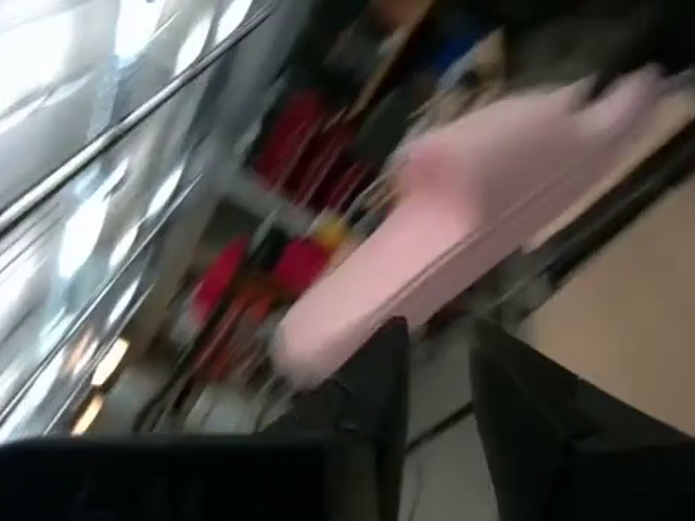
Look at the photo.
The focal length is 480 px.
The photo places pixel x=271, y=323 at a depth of 3.2 m.
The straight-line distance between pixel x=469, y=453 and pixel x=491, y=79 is 1.7 m.
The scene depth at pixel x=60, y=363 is 4.9 m.
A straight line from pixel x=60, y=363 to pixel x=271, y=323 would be 2.9 m long.
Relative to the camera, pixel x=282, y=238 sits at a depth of 3.4 m.
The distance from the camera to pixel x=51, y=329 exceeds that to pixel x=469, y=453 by 2.8 m.
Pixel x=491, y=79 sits 2.0 m from the camera.
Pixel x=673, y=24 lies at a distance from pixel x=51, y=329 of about 5.6 m.
